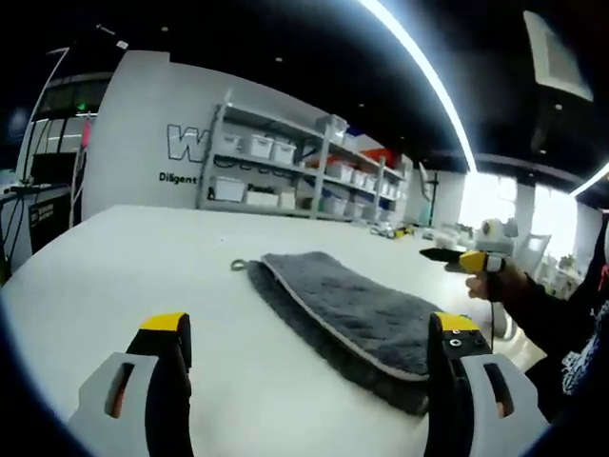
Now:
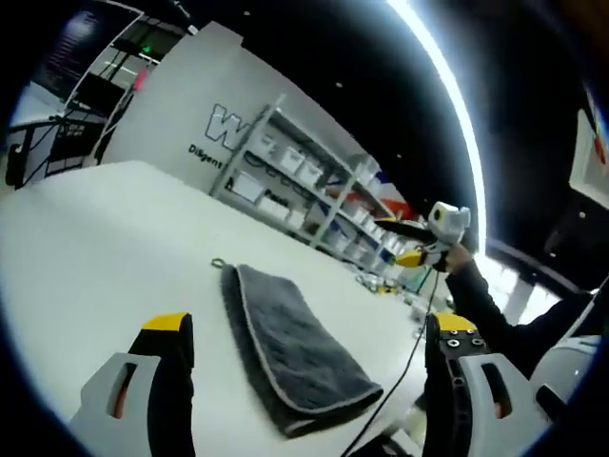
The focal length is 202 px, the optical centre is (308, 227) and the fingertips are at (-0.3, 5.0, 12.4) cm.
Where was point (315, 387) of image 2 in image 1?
[420, 345]
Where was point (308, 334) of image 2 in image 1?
[372, 296]
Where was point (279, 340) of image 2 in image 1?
[351, 315]
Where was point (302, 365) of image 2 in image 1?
[390, 330]
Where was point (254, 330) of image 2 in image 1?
[321, 317]
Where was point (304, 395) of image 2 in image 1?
[417, 361]
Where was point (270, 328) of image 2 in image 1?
[334, 307]
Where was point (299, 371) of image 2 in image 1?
[394, 338]
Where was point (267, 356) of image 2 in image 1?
[351, 337]
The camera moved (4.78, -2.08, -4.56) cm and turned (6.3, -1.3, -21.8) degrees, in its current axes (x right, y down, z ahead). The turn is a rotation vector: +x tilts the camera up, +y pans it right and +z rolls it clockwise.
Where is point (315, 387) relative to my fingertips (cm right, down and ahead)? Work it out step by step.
Same point in image 1: (420, 345)
Lens distortion: too large to triangulate
Estimated depth ≈ 17.2 cm
Right of the camera ≈ 0.8 cm
Down from the camera ≈ 17.7 cm
Offset = (right, down, depth) - fingertips = (0.8, 17.7, 17.2) - (-0.3, 5.0, 12.4) = (1.1, 12.7, 4.8) cm
Between the fingers? no
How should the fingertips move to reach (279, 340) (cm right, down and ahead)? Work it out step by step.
Same point in image 1: (351, 315)
Lens distortion: too large to triangulate
Estimated depth ≈ 23.7 cm
Right of the camera ≈ -3.8 cm
Down from the camera ≈ 15.0 cm
Offset = (right, down, depth) - fingertips = (-3.8, 15.0, 23.7) - (-0.3, 5.0, 12.4) = (-3.5, 10.0, 11.3) cm
Between the fingers? no
